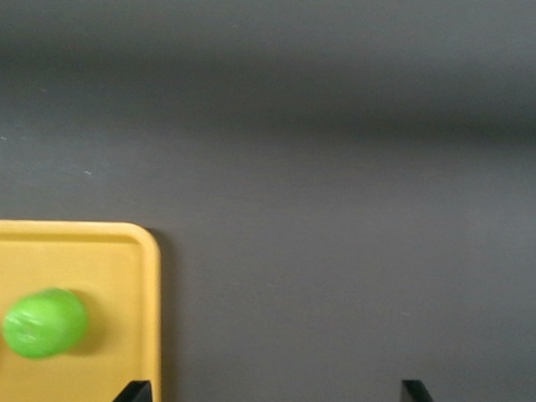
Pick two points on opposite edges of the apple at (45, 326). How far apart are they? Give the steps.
Actual size ≈ 6.9 cm
Edges: (35, 294), (55, 355)
Apparent size = √((55 - 35)² + (355 - 294)²) = 64 px
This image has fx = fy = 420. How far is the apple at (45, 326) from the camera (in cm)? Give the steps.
Distance = focal length · actual size / apparent size = 420 · 6.9 / 64 = 45.3 cm
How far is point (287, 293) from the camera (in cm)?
50.8
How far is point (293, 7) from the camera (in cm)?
49.4
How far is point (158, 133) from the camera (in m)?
0.494
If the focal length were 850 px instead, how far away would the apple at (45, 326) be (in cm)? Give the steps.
Distance = focal length · actual size / apparent size = 850 · 6.9 / 64 = 91.6 cm
